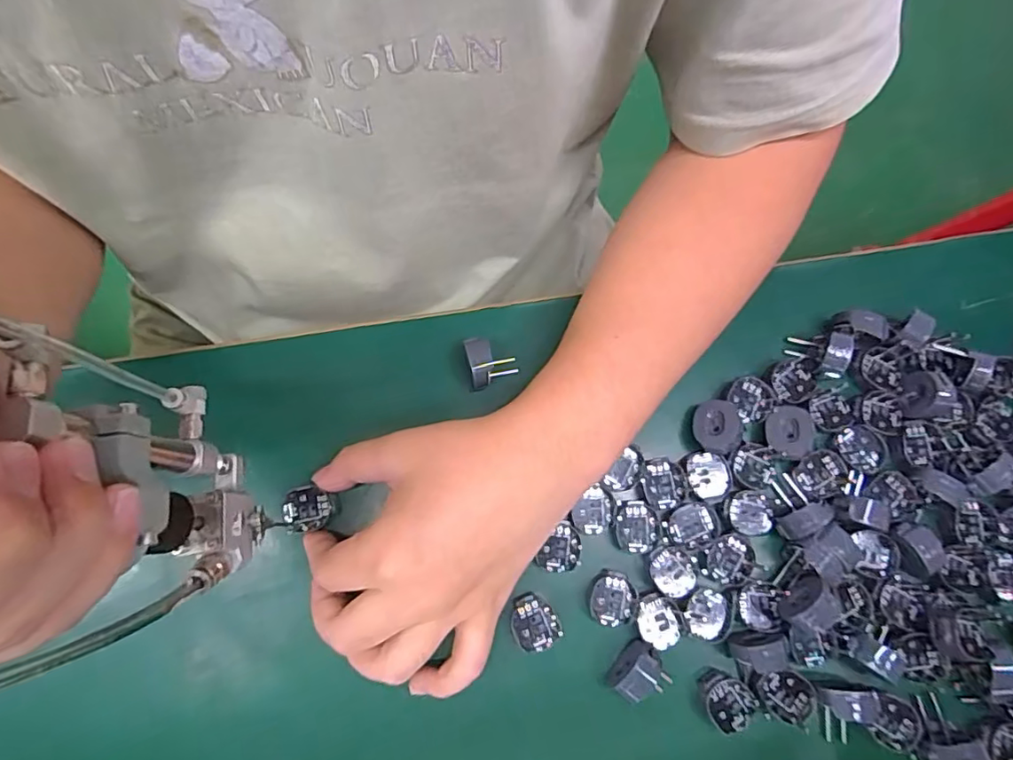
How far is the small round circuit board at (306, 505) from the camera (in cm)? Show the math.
Endpoints: (281, 509), (336, 509)
True size: about 3.1 cm
Size in the image = 336 - 281 = 55 px
Focal length: about 560 px
Depth = focal length * true size / size in the image = 560 * 3.1 / 55 = 31.6 cm
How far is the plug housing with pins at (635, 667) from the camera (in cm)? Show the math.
Endpoints: (618, 654), (663, 690)
True size: about 3.0 cm
Size in the image = sqrt((663 - 618)^2 + (690 - 654)^2) = 58 px
Depth = focal length * true size / size in the image = 560 * 3.0 / 58 = 29.0 cm
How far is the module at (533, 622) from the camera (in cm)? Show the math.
Endpoints: (532, 592), (532, 652)
True size: about 3.3 cm
Size in the image = 652 - 592 = 60 px
Depth = focal length * true size / size in the image = 560 * 3.3 / 60 = 30.8 cm
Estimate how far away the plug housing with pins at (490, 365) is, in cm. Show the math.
Endpoints: (471, 338), (481, 390)
True size: about 3.1 cm
Size in the image = sqrt((481 - 471)^2 + (390 - 338)^2) = 53 px
Depth = focal length * true size / size in the image = 560 * 3.1 / 53 = 32.8 cm
